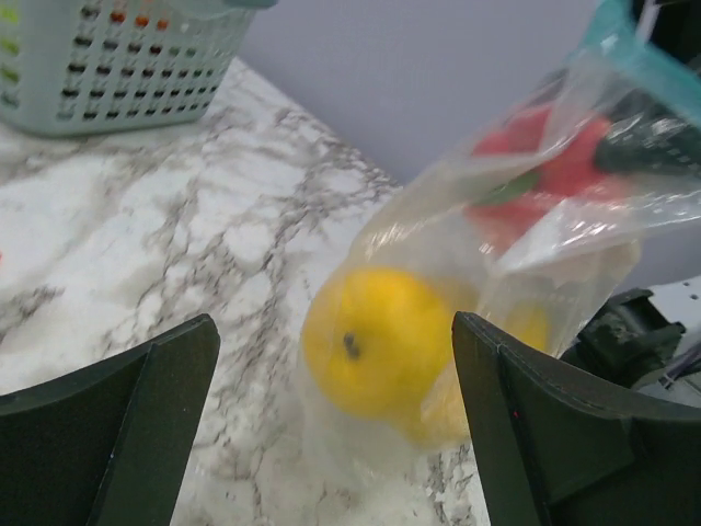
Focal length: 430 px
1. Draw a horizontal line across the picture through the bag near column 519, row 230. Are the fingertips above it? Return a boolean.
False.
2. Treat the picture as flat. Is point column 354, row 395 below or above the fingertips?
Below.
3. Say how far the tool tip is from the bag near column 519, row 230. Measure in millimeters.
100 mm.
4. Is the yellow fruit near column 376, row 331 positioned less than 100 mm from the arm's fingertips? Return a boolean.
True
